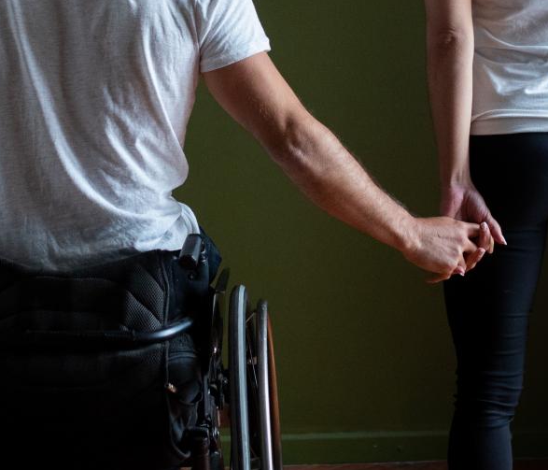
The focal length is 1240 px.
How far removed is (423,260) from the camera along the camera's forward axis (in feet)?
5.72

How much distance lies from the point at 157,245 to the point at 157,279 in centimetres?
9

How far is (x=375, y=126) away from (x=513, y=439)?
84 centimetres

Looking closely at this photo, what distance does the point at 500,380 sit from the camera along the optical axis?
1.91 meters

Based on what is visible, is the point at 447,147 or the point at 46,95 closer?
the point at 46,95

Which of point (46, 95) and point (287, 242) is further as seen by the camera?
point (287, 242)

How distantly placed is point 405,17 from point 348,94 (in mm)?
232

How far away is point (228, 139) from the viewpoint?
117 inches

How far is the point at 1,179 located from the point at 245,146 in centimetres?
144

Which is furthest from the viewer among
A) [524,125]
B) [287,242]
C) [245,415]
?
[287,242]

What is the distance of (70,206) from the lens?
1.57m

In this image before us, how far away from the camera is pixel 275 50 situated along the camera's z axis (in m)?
2.94

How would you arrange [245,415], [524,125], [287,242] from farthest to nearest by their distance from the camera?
[287,242]
[524,125]
[245,415]

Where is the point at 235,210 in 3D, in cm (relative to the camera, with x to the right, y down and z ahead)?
(-9, -6, 301)

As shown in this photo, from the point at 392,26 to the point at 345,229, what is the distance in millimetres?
504

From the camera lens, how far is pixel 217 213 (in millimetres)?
3012

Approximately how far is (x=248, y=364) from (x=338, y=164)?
338mm

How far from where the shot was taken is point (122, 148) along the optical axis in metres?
1.57

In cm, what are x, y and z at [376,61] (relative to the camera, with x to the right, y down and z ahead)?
(25, -42, 297)

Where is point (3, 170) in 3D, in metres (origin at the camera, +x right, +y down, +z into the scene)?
(-0.35, -0.08, 1.58)

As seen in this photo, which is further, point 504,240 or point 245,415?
point 504,240

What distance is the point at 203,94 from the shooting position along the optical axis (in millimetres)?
2959

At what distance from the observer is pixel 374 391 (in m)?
3.10
